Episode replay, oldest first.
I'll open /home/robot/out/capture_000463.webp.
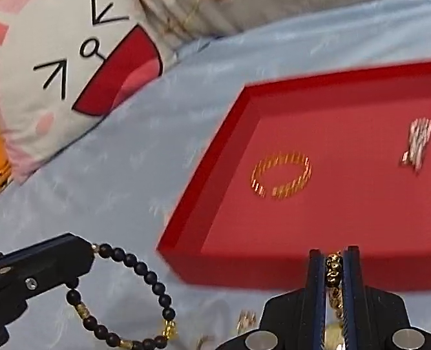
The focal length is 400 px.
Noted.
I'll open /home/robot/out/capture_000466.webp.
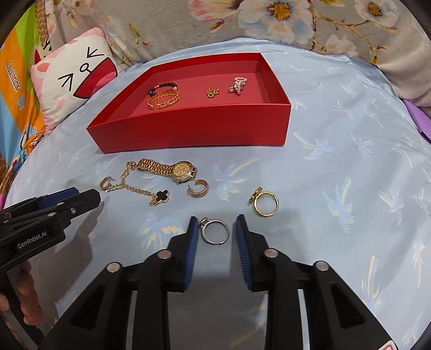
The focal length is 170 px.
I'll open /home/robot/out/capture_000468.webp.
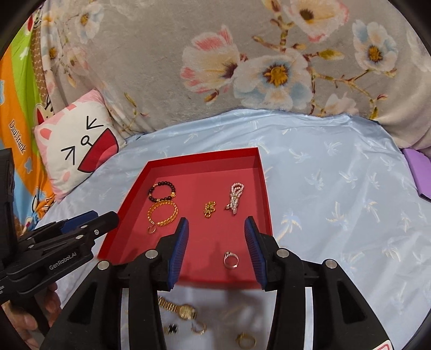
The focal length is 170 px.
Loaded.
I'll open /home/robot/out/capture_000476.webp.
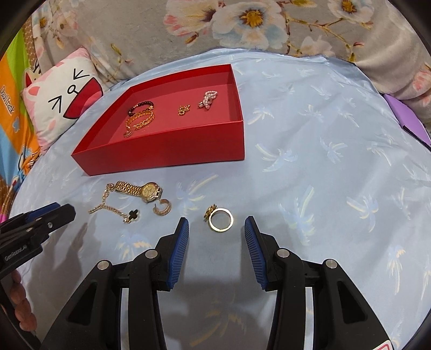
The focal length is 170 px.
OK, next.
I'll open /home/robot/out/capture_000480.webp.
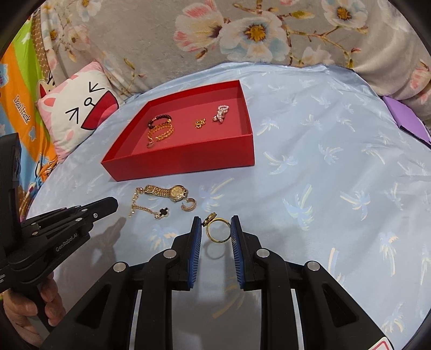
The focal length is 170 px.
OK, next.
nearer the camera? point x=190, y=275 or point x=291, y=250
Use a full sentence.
Of point x=190, y=275 and point x=291, y=250, the shallower in depth is point x=190, y=275.
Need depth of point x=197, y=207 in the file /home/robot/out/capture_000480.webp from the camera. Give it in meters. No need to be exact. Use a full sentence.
The estimated depth of point x=197, y=207 in the file /home/robot/out/capture_000480.webp from the camera is 0.19 metres.
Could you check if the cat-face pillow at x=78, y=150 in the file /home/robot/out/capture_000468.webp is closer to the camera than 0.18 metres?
No.
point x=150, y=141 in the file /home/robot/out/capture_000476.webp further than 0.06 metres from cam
Yes.
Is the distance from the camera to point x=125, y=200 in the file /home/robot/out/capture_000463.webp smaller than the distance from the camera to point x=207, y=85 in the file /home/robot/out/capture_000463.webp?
Yes.
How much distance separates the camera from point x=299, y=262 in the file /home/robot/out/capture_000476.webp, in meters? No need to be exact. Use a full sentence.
Point x=299, y=262 in the file /home/robot/out/capture_000476.webp is at a depth of 0.07 metres.
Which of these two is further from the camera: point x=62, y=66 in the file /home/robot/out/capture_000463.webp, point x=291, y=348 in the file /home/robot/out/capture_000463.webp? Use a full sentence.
Of point x=62, y=66 in the file /home/robot/out/capture_000463.webp and point x=291, y=348 in the file /home/robot/out/capture_000463.webp, the one with the larger depth is point x=62, y=66 in the file /home/robot/out/capture_000463.webp.
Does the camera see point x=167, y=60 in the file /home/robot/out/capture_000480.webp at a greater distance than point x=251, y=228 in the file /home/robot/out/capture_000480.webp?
Yes.
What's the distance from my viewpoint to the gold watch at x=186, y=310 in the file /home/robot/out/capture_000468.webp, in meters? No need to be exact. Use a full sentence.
In camera coordinates, the gold watch at x=186, y=310 in the file /home/robot/out/capture_000468.webp has a depth of 0.16 metres.
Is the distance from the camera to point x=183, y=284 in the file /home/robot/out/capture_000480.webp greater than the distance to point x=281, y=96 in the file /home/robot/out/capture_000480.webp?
No.
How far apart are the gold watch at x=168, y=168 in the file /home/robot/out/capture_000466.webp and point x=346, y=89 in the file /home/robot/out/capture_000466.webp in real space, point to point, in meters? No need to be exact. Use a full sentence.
The straight-line distance between the gold watch at x=168, y=168 in the file /home/robot/out/capture_000466.webp and point x=346, y=89 in the file /home/robot/out/capture_000466.webp is 0.36 metres.
